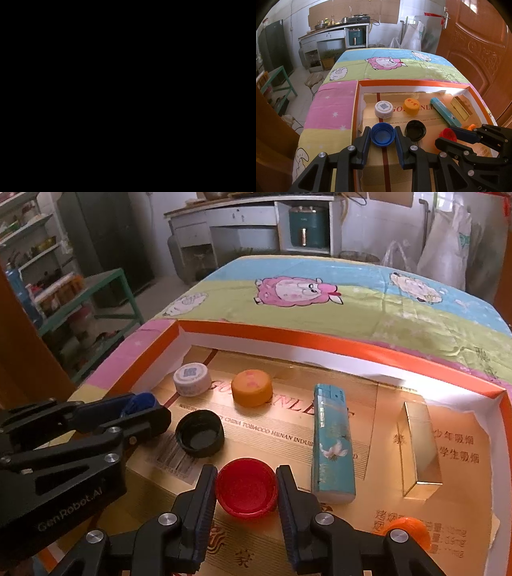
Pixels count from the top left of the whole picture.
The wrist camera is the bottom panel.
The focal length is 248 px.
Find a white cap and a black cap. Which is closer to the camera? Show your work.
White cap: at (192, 378), depth ≈ 18.6 cm
Black cap: at (199, 433), depth ≈ 15.6 cm
Depths: 15.6 < 18.6
Closer to the camera: black cap
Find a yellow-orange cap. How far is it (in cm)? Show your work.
Position in the image: (252, 387)
Endpoints: (231, 392), (271, 384)
Apparent size = √((271 - 231)² + (392 - 384)²) = 41 px
Actual size ≈ 2.9 cm
Distance from the camera = focal length × actual size / apparent size = 248 × 2.9 / 41 = 17.5 cm
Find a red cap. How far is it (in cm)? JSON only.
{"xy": [247, 489], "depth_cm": 11.6}
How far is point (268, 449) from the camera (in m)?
0.149
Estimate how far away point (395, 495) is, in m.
0.116
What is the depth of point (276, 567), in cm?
10.5
